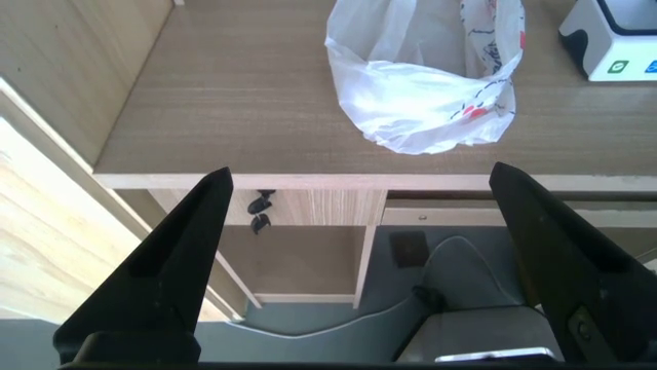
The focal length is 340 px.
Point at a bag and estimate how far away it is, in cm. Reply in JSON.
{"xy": [431, 76], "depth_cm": 30.8}
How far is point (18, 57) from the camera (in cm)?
27.7
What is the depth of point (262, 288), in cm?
88.6
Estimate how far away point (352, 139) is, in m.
0.381
